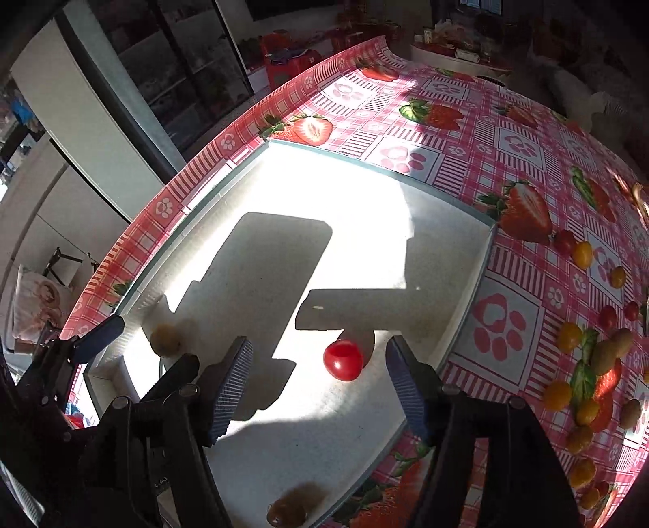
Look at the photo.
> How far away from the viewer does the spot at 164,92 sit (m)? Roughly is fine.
It's roughly 1.02 metres from the lens.
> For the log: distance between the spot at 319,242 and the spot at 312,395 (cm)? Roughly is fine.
About 11 centimetres apart.
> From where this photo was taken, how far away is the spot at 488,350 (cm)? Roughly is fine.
About 13 centimetres from the camera.
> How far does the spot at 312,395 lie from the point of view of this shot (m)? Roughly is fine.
The camera is 0.14 metres from the spot at 312,395.
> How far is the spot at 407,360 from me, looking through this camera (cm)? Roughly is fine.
Roughly 9 centimetres.
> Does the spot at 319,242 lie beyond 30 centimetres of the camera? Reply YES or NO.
NO
